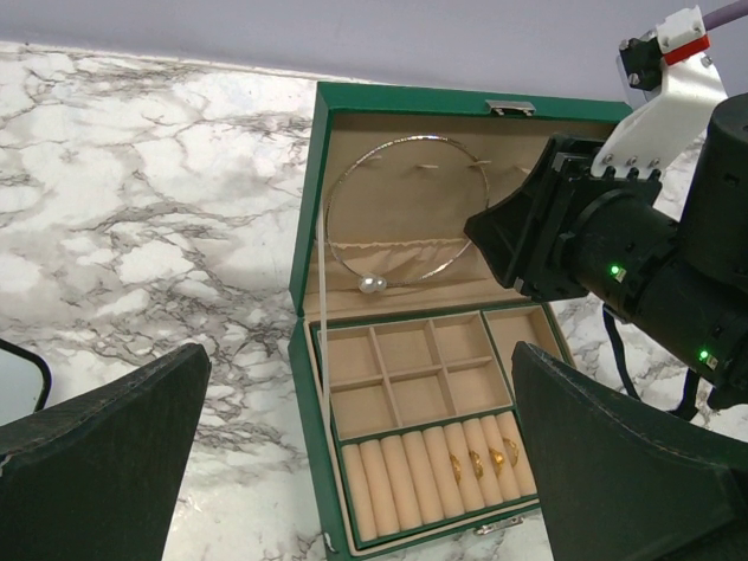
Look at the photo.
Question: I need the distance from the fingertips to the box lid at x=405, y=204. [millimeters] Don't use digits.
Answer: two hundred twenty-eight millimetres

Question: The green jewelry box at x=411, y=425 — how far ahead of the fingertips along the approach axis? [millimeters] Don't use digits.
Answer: eighty-nine millimetres

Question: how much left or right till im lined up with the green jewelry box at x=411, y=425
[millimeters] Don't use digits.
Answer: right twenty-nine millimetres

